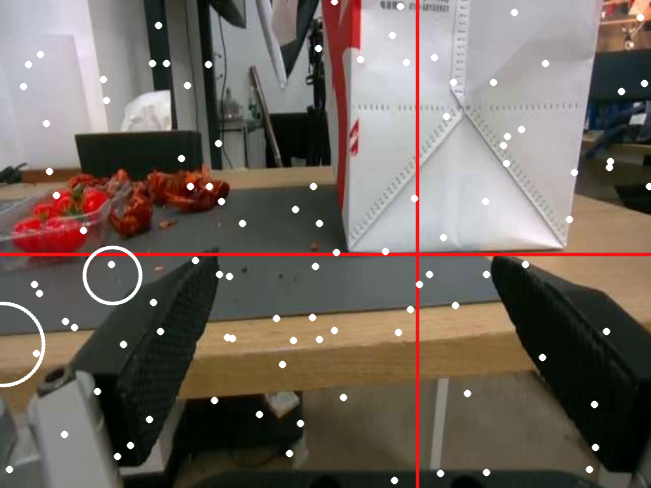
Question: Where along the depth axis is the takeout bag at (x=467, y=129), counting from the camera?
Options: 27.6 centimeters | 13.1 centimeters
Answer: 27.6 centimeters

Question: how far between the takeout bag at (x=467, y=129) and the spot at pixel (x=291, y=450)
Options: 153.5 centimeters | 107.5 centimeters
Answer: 107.5 centimeters

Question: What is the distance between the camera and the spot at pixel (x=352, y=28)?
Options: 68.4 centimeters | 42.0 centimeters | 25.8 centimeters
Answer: 25.8 centimeters

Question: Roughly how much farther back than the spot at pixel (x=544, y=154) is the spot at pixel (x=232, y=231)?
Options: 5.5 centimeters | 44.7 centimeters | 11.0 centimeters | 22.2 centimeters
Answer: 11.0 centimeters

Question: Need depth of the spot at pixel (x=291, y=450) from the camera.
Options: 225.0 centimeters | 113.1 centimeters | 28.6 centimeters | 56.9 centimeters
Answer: 113.1 centimeters

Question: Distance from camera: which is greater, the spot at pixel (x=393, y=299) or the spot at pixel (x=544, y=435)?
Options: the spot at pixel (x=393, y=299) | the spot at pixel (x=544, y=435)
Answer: the spot at pixel (x=544, y=435)

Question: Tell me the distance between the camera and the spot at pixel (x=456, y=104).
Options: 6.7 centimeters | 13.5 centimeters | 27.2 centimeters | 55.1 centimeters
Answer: 27.2 centimeters

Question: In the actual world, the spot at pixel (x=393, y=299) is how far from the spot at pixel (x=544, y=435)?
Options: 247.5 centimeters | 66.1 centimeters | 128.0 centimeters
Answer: 128.0 centimeters

